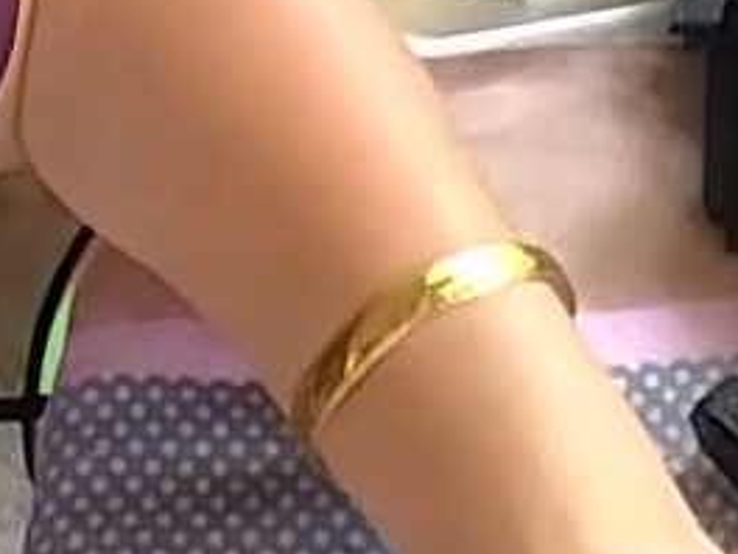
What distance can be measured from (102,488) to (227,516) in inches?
1.05

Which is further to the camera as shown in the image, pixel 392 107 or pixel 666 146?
pixel 666 146

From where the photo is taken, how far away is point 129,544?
306 mm

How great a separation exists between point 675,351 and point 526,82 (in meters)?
0.079

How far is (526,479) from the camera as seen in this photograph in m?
0.228

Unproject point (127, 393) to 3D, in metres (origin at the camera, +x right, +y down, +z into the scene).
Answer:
(-0.049, 0.024, 0.322)

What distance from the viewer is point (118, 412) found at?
32.1cm

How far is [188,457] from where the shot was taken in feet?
1.034

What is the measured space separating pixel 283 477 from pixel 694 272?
0.334ft

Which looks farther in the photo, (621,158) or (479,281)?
(621,158)

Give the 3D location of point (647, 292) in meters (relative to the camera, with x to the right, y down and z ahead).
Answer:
(0.060, 0.003, 0.339)

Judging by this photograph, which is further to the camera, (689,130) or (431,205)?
(689,130)

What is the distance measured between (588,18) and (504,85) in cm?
2.8

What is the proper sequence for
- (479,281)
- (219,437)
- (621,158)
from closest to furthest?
(479,281), (219,437), (621,158)

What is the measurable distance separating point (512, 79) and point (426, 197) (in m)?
0.113

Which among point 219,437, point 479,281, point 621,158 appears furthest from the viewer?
point 621,158

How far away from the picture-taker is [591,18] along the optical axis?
37.7cm

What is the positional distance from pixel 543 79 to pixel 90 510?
0.147 meters

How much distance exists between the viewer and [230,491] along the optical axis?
311 millimetres

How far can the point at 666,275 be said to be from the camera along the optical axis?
0.343 metres

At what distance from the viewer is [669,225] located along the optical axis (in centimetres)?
35.0

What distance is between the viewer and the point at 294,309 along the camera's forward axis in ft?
0.895

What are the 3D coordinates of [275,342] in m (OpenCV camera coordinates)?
(-0.017, 0.012, 0.280)
